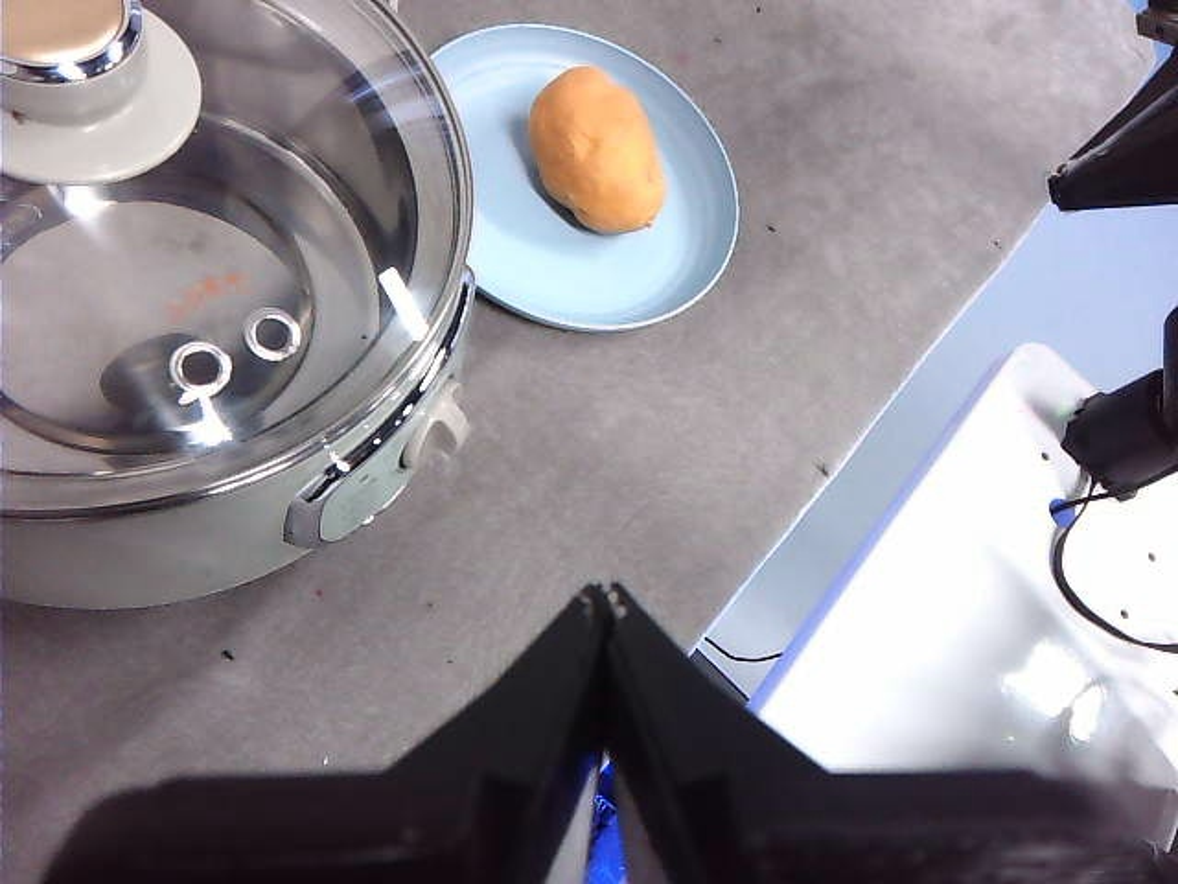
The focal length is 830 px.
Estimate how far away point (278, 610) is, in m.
0.366
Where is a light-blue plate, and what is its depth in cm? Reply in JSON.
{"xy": [562, 275], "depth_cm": 46.7}
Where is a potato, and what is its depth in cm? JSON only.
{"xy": [591, 133], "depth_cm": 44.7}
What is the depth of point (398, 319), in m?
0.292
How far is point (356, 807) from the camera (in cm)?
5.5
